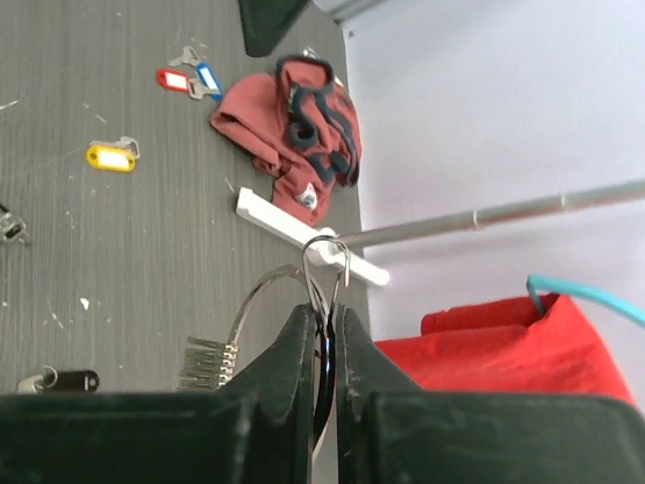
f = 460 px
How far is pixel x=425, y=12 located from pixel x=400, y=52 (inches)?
3.4 inches
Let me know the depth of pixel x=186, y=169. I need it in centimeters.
53.8 centimeters
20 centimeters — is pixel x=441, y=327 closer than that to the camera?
no
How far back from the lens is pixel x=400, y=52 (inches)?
35.1 inches
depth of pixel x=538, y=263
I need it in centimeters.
69.6 centimeters
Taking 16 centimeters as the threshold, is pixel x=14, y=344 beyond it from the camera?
yes
